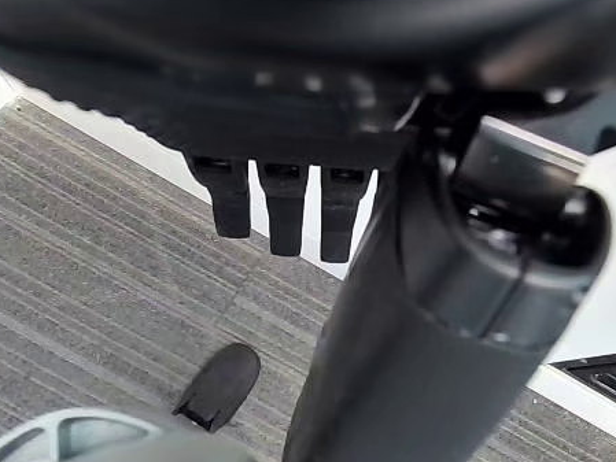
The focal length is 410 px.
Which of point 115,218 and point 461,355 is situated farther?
point 115,218

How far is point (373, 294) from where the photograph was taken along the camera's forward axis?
7.3 cm

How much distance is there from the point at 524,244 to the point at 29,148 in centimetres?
74.1

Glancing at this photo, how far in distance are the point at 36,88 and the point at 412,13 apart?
0.180ft

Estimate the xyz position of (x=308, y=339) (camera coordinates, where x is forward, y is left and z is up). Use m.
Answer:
(0.576, 0.000, -0.152)

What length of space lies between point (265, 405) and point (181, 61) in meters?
0.551

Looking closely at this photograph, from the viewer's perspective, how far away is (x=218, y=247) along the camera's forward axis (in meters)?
0.616

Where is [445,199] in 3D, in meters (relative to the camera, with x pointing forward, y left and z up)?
(0.061, -0.020, 0.005)

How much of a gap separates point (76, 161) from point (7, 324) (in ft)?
0.783

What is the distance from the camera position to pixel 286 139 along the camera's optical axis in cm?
7.6

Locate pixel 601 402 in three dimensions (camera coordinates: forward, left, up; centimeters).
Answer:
(53.5, -41.5, -24.2)

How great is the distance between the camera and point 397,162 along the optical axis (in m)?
0.072

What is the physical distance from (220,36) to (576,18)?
0.131 ft

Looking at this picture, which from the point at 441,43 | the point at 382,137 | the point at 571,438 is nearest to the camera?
the point at 441,43

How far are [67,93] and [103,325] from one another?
57.3 centimetres

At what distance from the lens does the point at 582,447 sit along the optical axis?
563 mm

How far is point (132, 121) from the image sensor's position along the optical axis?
0.073 meters

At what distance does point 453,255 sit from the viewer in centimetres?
5.9

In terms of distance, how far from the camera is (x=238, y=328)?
22.77 inches

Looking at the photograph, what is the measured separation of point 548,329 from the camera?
0.061m

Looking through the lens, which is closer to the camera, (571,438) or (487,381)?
(487,381)

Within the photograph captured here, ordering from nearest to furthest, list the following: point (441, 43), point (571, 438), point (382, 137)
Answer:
point (441, 43) < point (382, 137) < point (571, 438)

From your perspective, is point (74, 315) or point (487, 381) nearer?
point (487, 381)
